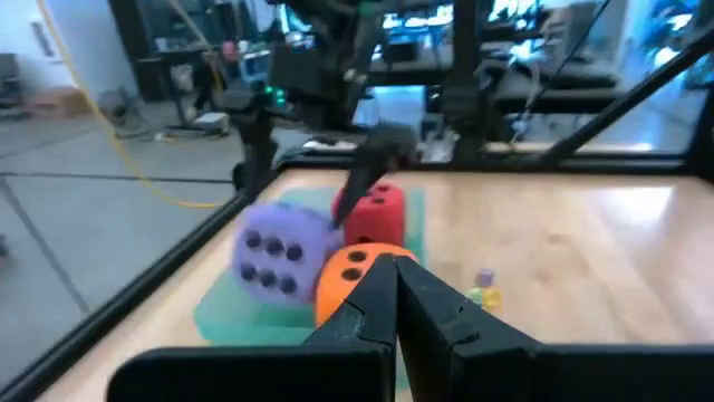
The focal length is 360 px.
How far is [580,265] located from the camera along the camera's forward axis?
0.398m

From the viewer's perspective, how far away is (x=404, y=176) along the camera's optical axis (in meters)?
0.650

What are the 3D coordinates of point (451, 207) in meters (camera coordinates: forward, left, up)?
(0.537, -0.136, -0.004)

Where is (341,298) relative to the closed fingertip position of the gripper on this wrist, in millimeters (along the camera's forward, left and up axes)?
(157, 23, -50)

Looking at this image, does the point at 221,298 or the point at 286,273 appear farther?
the point at 221,298

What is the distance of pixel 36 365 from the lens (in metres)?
0.313

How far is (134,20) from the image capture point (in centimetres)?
365.9

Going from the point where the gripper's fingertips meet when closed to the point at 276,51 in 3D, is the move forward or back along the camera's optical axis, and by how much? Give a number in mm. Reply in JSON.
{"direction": "forward", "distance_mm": 146}

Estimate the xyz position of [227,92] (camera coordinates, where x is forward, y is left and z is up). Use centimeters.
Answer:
(31.3, 11.6, 9.8)

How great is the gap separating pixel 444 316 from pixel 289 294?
24.7cm

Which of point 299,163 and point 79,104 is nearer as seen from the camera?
point 299,163

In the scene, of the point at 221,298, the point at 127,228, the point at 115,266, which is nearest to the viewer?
the point at 221,298

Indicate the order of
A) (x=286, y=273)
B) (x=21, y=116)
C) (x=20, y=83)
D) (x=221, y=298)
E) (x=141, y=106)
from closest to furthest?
(x=286, y=273) < (x=221, y=298) < (x=141, y=106) < (x=20, y=83) < (x=21, y=116)

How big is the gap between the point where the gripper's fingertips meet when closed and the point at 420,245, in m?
0.349

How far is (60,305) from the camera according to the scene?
5.327 ft

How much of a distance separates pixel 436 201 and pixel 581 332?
27.9cm

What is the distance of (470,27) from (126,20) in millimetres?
4404

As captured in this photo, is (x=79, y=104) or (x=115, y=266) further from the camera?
(x=79, y=104)

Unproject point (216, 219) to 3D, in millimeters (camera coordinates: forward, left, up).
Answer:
(532, 211, -22)

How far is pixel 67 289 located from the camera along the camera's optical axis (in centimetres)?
172.1

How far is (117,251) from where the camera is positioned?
1.994 metres

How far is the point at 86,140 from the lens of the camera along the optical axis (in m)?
4.183

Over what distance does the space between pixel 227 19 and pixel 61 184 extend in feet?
7.282

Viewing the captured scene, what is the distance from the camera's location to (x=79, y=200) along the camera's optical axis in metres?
2.669

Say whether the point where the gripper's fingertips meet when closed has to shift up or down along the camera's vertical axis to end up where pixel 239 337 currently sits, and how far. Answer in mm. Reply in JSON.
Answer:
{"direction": "down", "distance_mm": 99}

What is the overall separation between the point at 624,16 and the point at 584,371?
3.986 m

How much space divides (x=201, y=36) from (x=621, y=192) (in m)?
4.104
